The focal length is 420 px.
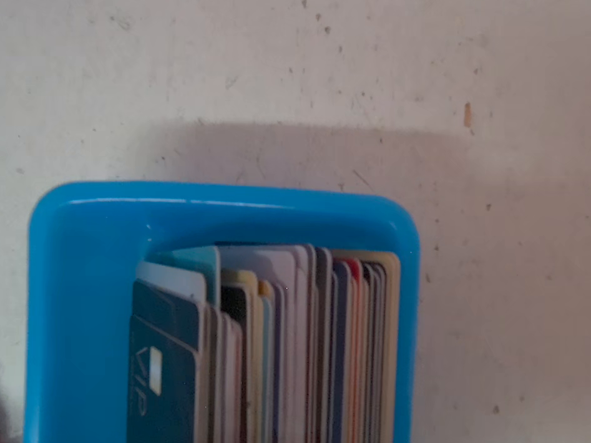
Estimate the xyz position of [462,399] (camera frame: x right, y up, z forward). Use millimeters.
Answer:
(54, -54, 130)

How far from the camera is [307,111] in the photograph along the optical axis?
0.142 meters

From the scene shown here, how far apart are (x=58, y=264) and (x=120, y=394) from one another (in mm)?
39

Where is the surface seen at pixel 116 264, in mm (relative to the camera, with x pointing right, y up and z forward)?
(-49, -11, 117)

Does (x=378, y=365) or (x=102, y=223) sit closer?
(x=378, y=365)

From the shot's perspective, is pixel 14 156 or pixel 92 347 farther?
pixel 14 156

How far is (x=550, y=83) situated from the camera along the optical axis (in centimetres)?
13.3

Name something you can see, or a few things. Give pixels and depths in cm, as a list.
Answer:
- credit cards [297, 362]: 9.4 cm

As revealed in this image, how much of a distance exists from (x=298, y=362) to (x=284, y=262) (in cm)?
2.2

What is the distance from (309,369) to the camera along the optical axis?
94 millimetres

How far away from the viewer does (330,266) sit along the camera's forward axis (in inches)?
3.76

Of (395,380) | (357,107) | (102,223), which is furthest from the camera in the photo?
(357,107)

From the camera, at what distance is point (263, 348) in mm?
95

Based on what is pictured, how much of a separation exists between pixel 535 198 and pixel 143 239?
0.392ft

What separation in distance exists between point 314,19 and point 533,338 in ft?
0.397

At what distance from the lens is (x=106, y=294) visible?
0.384ft

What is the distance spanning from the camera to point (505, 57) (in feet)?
0.443

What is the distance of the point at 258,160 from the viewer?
0.143 meters
